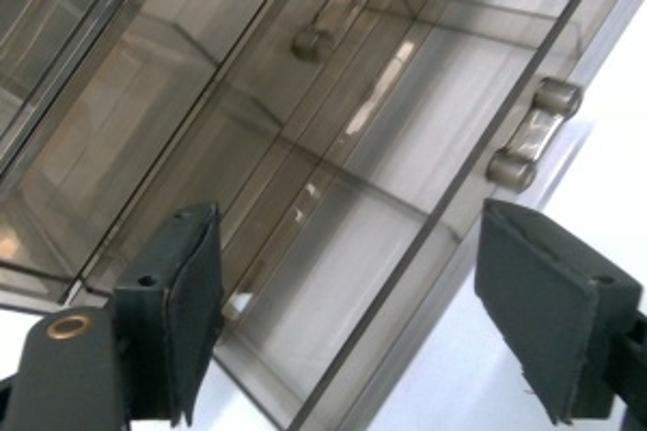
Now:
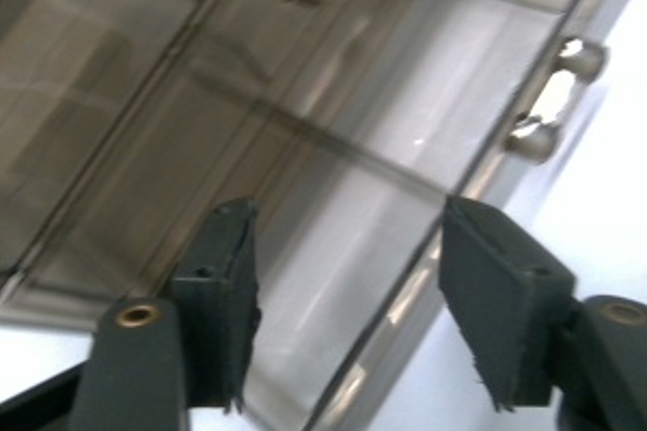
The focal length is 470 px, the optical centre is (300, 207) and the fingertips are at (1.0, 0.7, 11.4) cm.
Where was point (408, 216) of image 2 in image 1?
[409, 240]
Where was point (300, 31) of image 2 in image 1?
[310, 81]
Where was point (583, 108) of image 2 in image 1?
[565, 143]
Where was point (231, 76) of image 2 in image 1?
[254, 118]
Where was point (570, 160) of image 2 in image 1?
[556, 190]
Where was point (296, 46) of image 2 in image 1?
[307, 93]
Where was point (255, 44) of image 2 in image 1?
[268, 95]
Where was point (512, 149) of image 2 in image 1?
[494, 180]
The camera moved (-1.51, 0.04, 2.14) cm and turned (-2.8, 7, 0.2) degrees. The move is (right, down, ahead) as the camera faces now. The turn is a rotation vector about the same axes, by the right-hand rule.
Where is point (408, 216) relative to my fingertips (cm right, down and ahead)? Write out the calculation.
In image 1: (409, 240)
Lens distortion: small
Without the rotation = (409, 240) rotated by (2.8, -7, -0.2) degrees = (350, 216)
Parallax in x = 350 - 408 = -58 px
Pixels from centre = 350 - 300 = 50 px
Depth = (focal length × move right - pixels from centre × move ahead) / parallax = (470 × (-1.51) - 50 × 2.14) / (-58) = (-709.7 - 107) / (-58) = -816.7 / (-58) = 14.1 cm
Right of the camera = (x - centre x) × depth / focal length = (408 - 300) × 14.1 / 470 = 3.2 cm
Down from the camera = (y - centre y) × depth / focal length = (216 - 207) × 14.1 / 470 = 0.3 cm
Offset = (right, down, depth) - fingertips = (3.2, 0.3, 14.1) - (1.0, 0.7, 11.4) = (2.2, -0.4, 2.7) cm
Between the fingers? no
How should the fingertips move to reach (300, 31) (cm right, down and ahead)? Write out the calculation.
In image 1: (310, 81)
Lens distortion: small
Without the rotation = (310, 81) rotated by (2.8, -7, -0.2) degrees = (252, 55)
Parallax in x = 252 - 300 = -48 px
Pixels from centre = 252 - 300 = -48 px
Depth = (focal length × move right - pixels from centre × move ahead) / parallax = (470 × (-1.51) - (-48) × 2.14) / (-48) = (-709.7 - (-102.72)) / (-48) = -606.98 / (-48) = 12.6 cm
Right of the camera = (x - centre x) × depth / focal length = (300 - 300) × 12.6 / 470 = 0.0 cm
Down from the camera = (y - centre y) × depth / focal length = (31 - 207) × 12.6 / 470 = -4.7 cm
Offset = (right, down, depth) - fingertips = (0.0, -4.7, 12.6) - (1.0, 0.7, 11.4) = (-1.0, -5.4, 1.2) cm
Between the fingers? no
